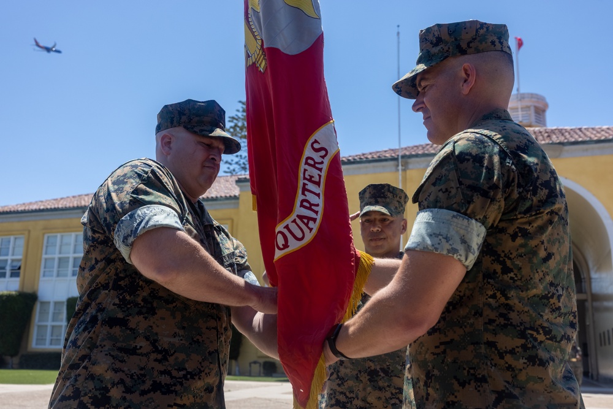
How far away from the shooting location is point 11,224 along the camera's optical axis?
2903 cm

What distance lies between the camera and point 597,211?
1762 centimetres

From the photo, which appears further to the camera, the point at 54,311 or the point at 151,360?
the point at 54,311

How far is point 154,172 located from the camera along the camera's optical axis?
2.76 m

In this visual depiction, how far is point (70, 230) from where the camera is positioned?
2778cm

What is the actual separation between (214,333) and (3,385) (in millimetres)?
12906

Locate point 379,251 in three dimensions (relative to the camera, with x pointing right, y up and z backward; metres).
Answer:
(0.63, -0.40, -4.99)

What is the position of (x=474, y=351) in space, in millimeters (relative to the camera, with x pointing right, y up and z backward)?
(577, -504, -1986)

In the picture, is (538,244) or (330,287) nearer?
(538,244)

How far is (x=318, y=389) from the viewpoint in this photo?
8.33ft

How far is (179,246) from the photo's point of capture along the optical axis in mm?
2465

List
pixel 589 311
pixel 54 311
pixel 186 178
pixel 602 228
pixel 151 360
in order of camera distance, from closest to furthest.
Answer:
pixel 151 360, pixel 186 178, pixel 602 228, pixel 589 311, pixel 54 311

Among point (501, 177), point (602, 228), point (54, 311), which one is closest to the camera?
point (501, 177)

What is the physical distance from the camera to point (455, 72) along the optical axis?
2.35 metres

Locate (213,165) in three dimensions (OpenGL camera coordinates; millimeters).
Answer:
(-532, 220, -3285)

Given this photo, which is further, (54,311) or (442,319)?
(54,311)

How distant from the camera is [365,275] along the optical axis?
119 inches

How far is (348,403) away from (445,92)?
270 centimetres

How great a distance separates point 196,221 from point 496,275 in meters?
1.64

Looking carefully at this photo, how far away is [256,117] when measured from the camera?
3.48 m

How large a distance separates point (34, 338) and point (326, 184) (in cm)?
2873

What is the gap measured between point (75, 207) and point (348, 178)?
14.2 m

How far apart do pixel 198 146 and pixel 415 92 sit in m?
1.25
